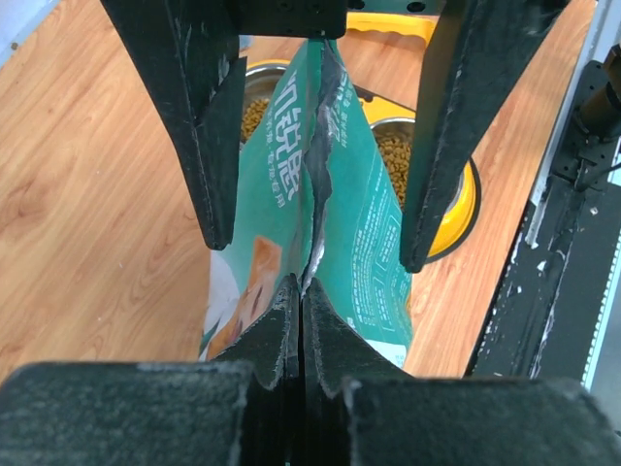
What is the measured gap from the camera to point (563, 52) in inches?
24.30

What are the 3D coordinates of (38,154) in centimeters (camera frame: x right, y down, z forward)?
(-34.3, -9.8, 52.1)

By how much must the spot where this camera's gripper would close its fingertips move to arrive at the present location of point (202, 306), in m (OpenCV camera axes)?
(-0.121, 0.065, 0.328)

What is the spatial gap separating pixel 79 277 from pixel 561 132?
0.647 meters

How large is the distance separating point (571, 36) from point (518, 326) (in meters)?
0.451

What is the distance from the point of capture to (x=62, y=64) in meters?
0.563

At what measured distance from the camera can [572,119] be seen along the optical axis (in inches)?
22.55

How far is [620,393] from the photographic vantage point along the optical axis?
473 mm

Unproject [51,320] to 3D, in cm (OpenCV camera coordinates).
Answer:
(-29.1, 9.9, 46.3)

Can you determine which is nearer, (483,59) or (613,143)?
(483,59)

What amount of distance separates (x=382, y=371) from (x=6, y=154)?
0.607 meters

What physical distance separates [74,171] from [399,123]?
0.408m

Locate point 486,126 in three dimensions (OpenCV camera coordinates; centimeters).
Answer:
(4.3, -2.6, 10.3)

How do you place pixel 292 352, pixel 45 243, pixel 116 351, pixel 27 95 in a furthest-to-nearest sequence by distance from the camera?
pixel 27 95 > pixel 45 243 > pixel 116 351 > pixel 292 352

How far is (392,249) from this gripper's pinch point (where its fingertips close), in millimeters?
128

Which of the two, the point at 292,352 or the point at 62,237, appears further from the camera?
the point at 62,237

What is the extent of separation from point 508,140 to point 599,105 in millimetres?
112

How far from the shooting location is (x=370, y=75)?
58.5 centimetres

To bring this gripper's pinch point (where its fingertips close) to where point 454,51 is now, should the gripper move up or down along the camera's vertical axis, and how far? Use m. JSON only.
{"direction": "up", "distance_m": 0.059}

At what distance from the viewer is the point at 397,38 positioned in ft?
1.990

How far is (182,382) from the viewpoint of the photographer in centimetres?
3.3

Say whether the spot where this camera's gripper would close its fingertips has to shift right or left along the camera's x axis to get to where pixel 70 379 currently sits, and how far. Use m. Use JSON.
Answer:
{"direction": "left", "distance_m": 0.016}

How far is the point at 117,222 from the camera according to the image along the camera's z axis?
1.645 ft

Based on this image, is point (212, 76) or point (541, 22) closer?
point (541, 22)

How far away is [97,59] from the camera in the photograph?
1.864 feet

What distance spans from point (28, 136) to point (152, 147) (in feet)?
0.524

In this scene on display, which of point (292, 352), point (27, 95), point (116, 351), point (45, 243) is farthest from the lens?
point (27, 95)
